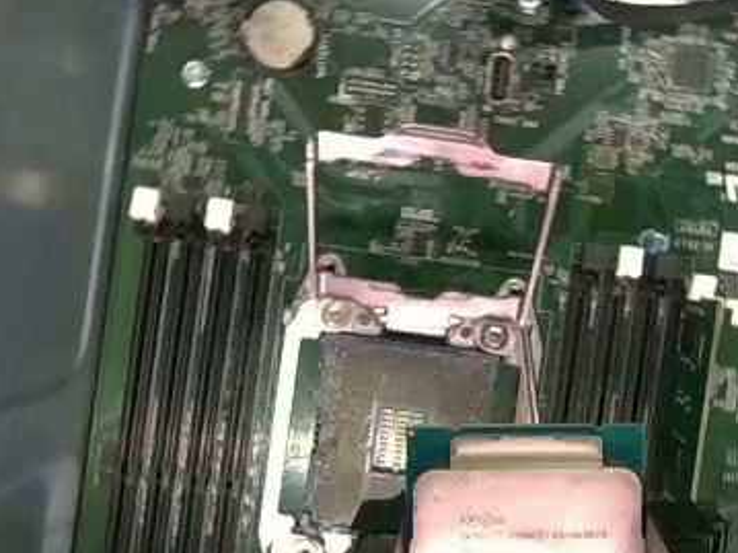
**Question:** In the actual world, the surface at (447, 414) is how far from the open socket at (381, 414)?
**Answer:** 0.019 m.

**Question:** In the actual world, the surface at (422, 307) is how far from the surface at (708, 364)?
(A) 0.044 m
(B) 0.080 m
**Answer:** (B) 0.080 m

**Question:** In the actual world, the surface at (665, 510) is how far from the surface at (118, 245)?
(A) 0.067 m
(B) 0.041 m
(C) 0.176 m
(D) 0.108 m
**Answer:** (C) 0.176 m

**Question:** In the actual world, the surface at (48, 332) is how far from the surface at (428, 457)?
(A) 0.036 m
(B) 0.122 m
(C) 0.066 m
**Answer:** (B) 0.122 m

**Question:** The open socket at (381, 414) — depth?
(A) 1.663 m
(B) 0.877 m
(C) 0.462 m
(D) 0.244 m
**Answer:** (D) 0.244 m

